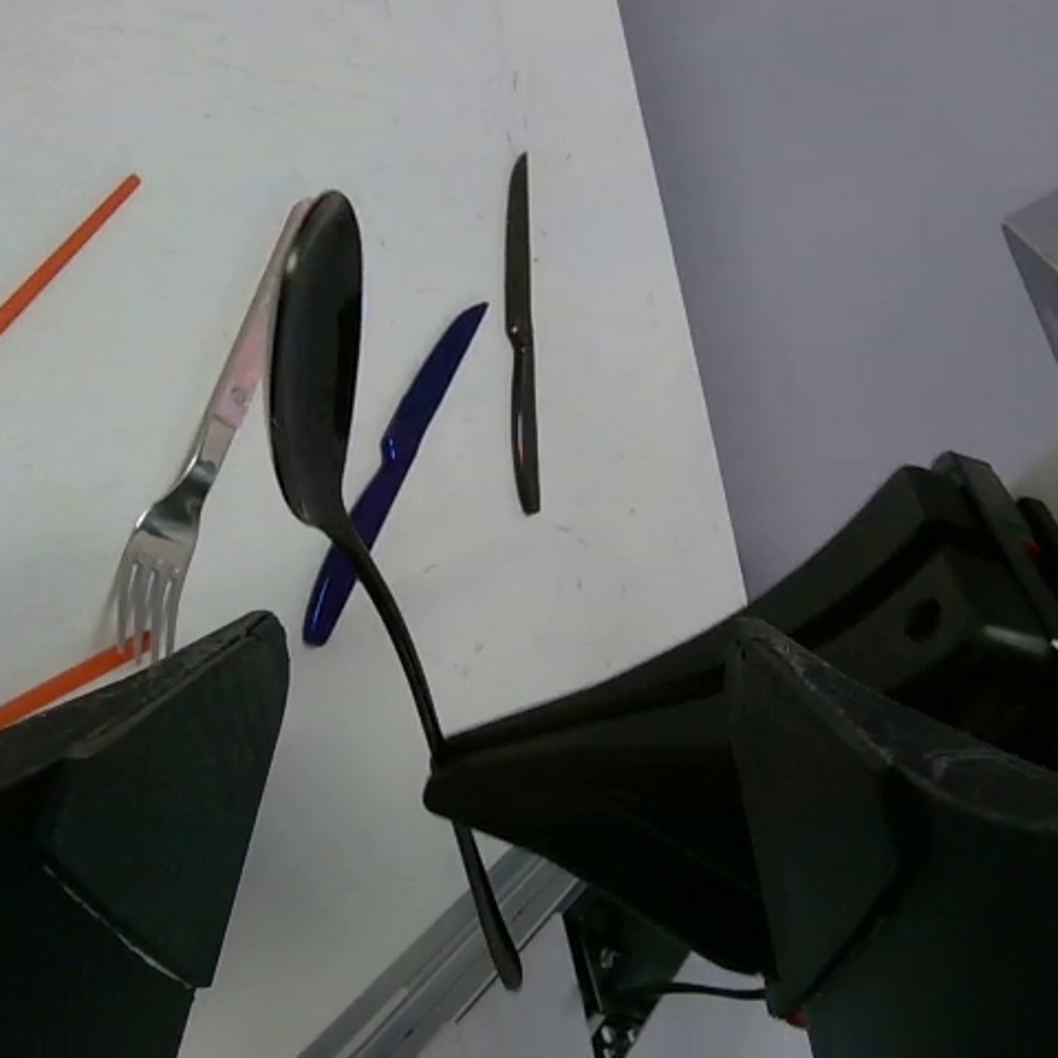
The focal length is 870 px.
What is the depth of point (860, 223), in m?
0.65
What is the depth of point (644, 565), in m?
0.59
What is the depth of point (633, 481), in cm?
59.0
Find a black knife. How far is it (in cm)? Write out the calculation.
Pixel: (523, 331)
Edge pixels: (513, 164), (526, 514)
Size in the image = sqrt((526 - 513)^2 + (514 - 164)^2) = 350 px
True size ≈ 20.8 cm
Depth = focal length * true size / size in the image = 870 * 20.8 / 350 = 51.7 cm
